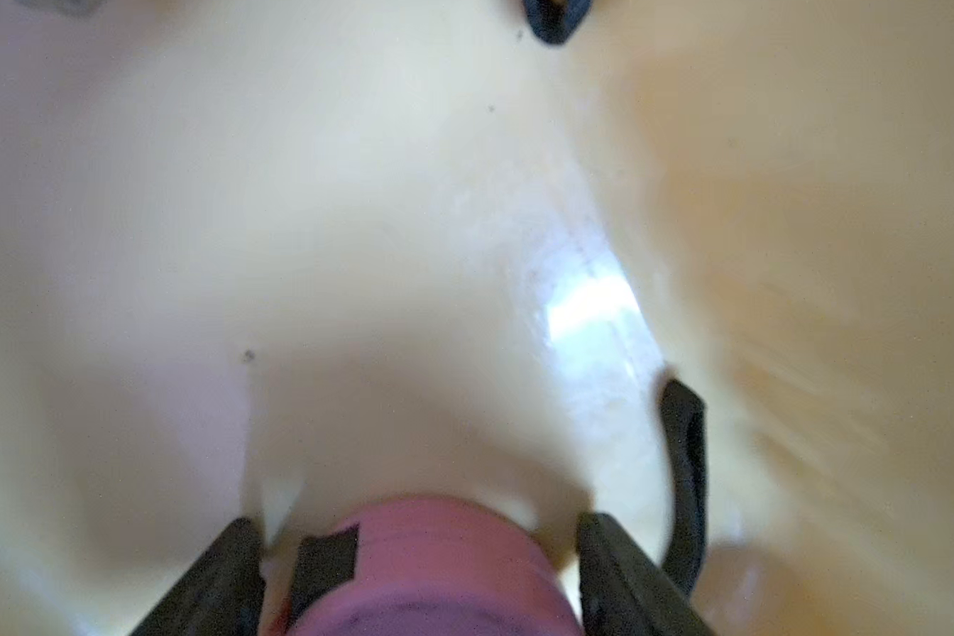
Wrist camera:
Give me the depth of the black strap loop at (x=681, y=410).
~3.4 inches
